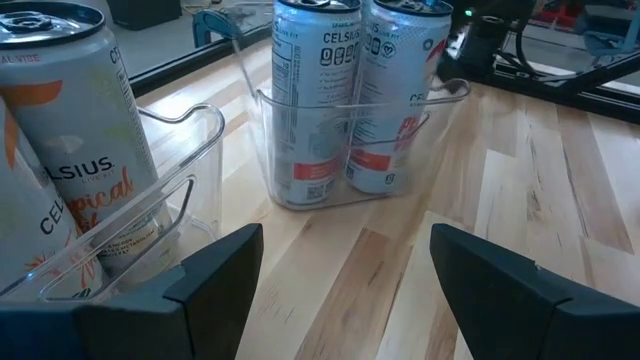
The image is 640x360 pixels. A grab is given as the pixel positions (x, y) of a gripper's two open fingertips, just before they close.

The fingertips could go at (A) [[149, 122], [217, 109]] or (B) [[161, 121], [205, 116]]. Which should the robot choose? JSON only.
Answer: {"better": "A", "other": "too_narrow"}

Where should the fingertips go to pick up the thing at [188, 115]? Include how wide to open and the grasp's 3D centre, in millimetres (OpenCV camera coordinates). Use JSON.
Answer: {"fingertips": [[146, 122], [221, 115]], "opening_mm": 81, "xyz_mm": [-158, -74, 373]}

